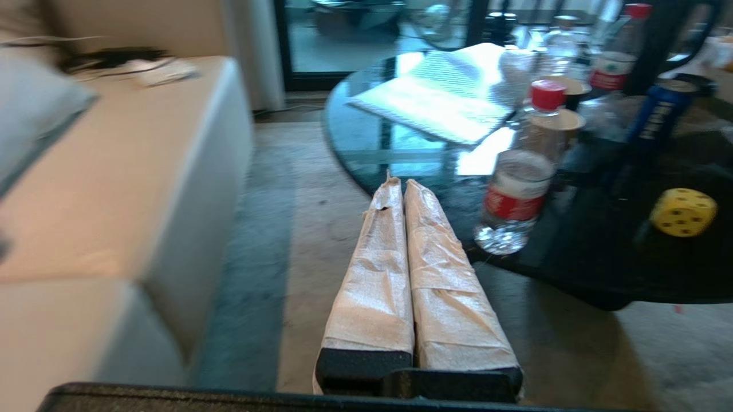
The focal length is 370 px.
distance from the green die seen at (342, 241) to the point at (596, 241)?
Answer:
I don't see the green die anywhere in the frame.
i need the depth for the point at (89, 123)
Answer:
Close to 0.710 m.
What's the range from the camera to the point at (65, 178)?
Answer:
The camera is 0.591 m from the point at (65, 178).
